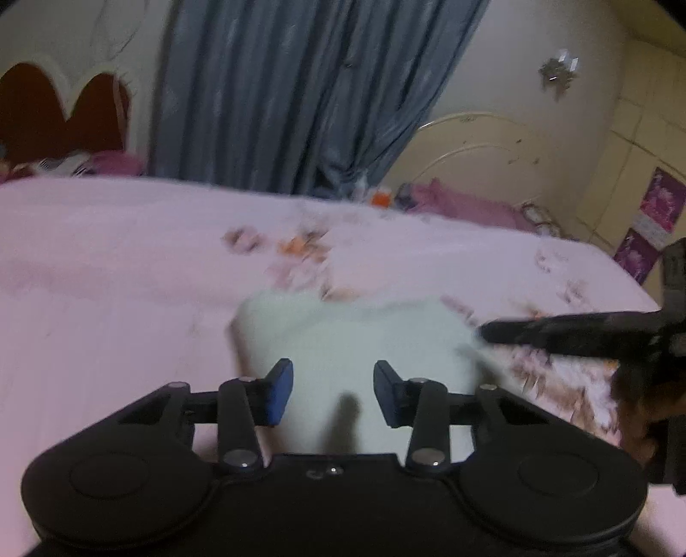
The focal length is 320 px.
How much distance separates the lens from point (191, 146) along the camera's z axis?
50.14 inches

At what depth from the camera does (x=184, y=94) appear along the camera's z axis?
111.5 centimetres

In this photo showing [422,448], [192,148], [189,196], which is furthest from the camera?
[192,148]

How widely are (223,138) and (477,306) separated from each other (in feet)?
4.48

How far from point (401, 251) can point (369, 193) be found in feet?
3.81

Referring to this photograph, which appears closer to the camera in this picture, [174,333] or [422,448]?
[422,448]

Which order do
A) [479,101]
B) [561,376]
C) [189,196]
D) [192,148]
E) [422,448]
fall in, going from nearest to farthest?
[422,448], [561,376], [189,196], [192,148], [479,101]

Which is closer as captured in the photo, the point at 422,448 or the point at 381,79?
the point at 422,448

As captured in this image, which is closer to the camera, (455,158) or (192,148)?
(192,148)

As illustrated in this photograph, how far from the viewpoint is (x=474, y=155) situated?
1.66 metres

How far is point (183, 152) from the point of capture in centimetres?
128.2

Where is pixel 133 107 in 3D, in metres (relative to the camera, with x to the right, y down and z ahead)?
(-0.957, -0.869, 1.091)

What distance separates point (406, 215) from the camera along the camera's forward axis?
568mm

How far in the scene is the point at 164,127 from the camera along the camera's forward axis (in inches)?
47.12

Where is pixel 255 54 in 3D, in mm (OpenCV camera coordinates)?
(-355, -1053, 1092)

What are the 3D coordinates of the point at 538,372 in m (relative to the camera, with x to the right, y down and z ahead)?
(0.239, 0.095, 0.314)

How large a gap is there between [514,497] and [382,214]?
527 mm

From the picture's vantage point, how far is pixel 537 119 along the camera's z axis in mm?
1577

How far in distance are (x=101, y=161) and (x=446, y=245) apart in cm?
144.9

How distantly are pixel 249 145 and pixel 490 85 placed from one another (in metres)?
1.41

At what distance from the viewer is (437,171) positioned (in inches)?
66.09

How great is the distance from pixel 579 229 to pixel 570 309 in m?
2.57

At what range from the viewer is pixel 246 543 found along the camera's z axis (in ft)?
0.13
